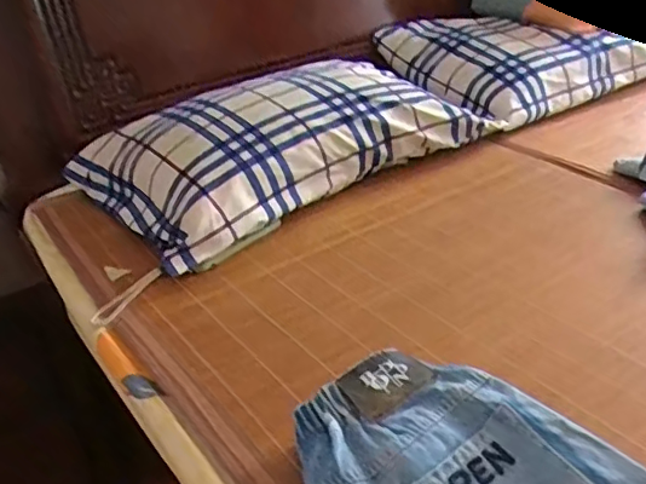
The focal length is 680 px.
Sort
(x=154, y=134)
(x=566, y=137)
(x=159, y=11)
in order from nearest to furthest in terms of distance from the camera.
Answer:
(x=154, y=134), (x=566, y=137), (x=159, y=11)

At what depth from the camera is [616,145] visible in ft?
3.745

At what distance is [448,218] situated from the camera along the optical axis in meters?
1.004

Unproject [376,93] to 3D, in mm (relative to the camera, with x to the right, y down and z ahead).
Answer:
(88, -243, 1112)

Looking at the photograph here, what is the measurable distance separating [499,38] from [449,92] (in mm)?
157

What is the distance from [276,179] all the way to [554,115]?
607 millimetres

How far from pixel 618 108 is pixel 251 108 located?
2.440ft

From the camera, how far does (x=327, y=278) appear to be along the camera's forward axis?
2.888 ft

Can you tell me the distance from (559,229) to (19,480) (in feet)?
3.111

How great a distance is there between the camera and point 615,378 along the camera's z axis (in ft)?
2.256

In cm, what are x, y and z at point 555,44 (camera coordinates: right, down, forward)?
(45.4, -38.6, 132.2)

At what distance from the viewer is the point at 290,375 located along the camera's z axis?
722mm

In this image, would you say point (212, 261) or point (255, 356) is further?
point (212, 261)

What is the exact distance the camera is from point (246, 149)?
38.53 inches

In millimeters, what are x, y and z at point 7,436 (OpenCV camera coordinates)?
(-500, 308, 1074)

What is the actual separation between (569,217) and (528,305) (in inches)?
8.48

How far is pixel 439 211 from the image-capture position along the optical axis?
3.374 feet

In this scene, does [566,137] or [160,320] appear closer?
[160,320]

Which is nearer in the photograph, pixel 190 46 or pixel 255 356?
pixel 255 356

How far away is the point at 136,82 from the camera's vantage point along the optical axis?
137.1cm

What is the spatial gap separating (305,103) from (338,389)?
0.557 meters

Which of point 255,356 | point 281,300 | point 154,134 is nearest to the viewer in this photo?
point 255,356

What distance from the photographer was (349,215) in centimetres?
102.6
